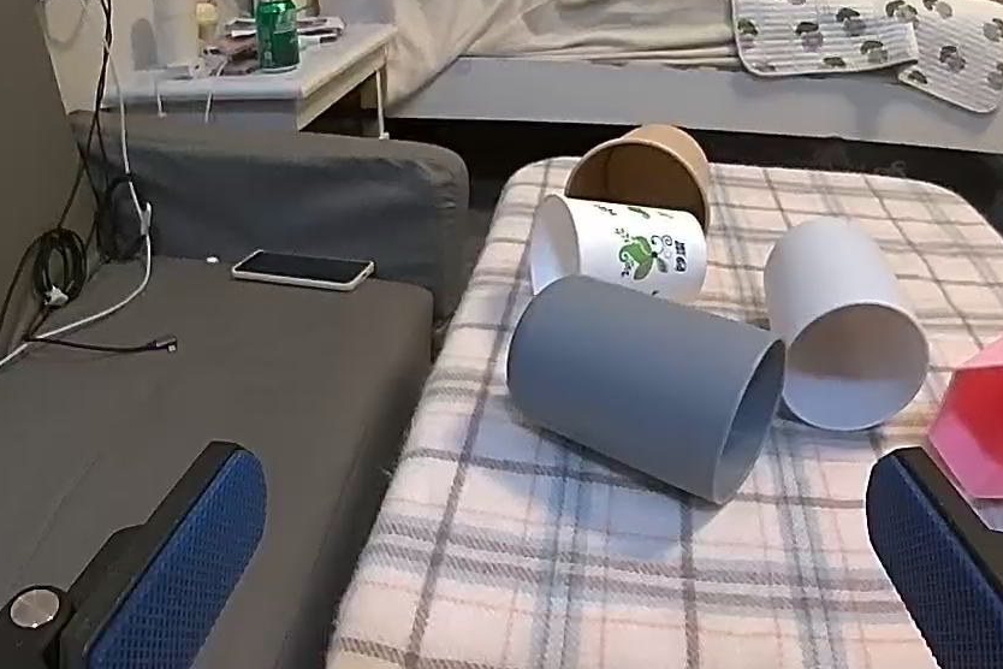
Operator: If a level laser beam moves downward across the image from its top, which of the white cup near (627,246) or the grey cup near (660,386) does it cross first?
Robot: The white cup.
Operator: If objects were handed over in order from the top of the image to the bottom, which of the brown paper cup near (660,170) or the grey cup near (660,386) would be handed over last?
Robot: The grey cup.
Operator: For the slowest grab of the brown paper cup near (660,170), should the gripper parked at the left or right edge of the picture be used?
Robot: Left.
Operator: Of the right or left border of the picture, which does the brown paper cup near (660,170) sit away from?
Robot: Left.
